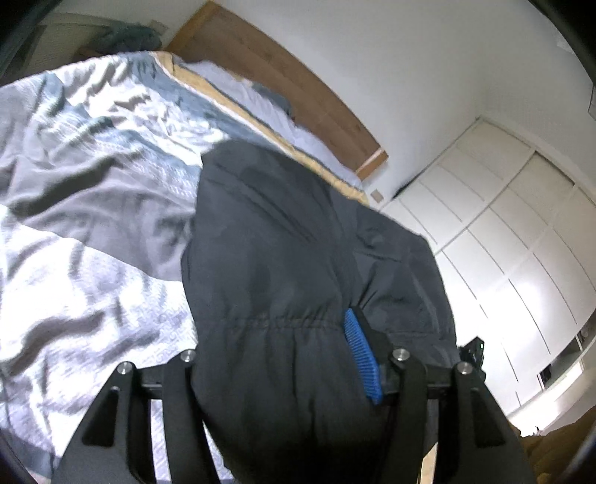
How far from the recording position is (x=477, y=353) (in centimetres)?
29.9

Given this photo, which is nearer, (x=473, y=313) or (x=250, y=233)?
(x=250, y=233)

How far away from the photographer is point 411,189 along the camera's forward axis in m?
2.04

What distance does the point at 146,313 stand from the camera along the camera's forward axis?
0.450 ft

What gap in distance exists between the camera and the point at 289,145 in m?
1.18

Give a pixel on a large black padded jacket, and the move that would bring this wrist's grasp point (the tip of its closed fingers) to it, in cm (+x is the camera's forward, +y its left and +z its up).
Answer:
(283, 238), offset (-1.2, 0.5, 4.1)

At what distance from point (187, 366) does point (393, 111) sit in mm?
2026

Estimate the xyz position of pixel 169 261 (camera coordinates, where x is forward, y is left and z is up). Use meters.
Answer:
(0.187, 0.114, -0.009)

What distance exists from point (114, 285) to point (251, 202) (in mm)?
119

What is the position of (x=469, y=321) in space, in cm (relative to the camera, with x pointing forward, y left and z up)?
(122.3, -124.7, -50.7)

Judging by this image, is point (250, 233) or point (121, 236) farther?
point (121, 236)

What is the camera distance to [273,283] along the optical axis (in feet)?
0.33

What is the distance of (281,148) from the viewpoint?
1.01 metres

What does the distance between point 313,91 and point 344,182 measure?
2.211ft

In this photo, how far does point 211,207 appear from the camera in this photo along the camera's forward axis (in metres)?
0.12

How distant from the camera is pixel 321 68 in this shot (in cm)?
117.1

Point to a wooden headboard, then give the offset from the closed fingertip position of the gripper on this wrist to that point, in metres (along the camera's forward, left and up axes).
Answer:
[283, 78], offset (1.036, 0.069, 1.146)

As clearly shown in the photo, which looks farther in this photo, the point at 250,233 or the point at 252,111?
the point at 252,111

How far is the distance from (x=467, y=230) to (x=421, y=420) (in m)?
2.00
